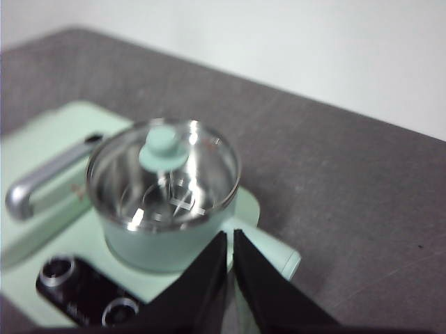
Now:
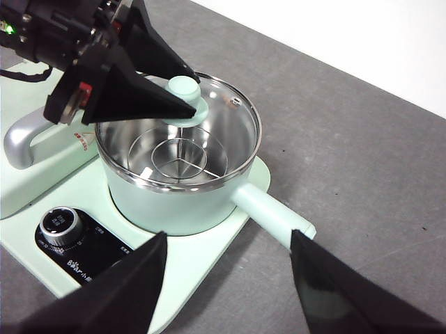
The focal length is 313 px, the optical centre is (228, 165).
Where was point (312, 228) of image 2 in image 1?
[295, 255]
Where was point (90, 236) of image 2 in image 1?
[88, 281]
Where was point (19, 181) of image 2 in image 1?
[19, 233]
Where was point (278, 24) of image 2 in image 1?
[260, 67]
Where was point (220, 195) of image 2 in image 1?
[207, 230]
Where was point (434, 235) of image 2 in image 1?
[431, 252]
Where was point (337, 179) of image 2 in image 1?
[329, 205]
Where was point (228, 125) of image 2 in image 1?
[212, 163]
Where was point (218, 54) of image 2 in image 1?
[206, 100]
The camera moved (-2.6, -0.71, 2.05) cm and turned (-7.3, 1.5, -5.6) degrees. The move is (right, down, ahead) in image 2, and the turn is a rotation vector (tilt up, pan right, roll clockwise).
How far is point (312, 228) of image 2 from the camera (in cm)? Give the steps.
Match in image 1: (295, 255)
Lens distortion: small
Corrected for the turn = (295, 255) rotated by (7.3, -1.5, 5.6) degrees = (278, 218)
Disparity in x = 278 - 312 = -34 px
Pixels from centre = 278 - 228 = 50 px
Depth = (focal length · move right - pixels from centre · move ahead) / disparity = (313 · (-2.6) - 50 · 2.05) / (-34) = (-813.8 - 102.5) / (-34) = -916.3 / (-34) = 26.9 cm
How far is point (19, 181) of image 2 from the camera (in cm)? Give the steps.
Match in image 1: (19, 233)
Lens distortion: small
Corrected for the turn = (19, 233) rotated by (7.3, -1.5, 5.6) degrees = (7, 172)
Disparity in x = 7 - 19 = -12 px
Pixels from centre = 7 - 228 = -221 px
Depth = (focal length · move right - pixels from centre · move ahead) / disparity = (313 · (-2.6) - (-221) · 2.05) / (-12) = (-813.8 - (-453.05)) / (-12) = -360.75 / (-12) = 30.1 cm
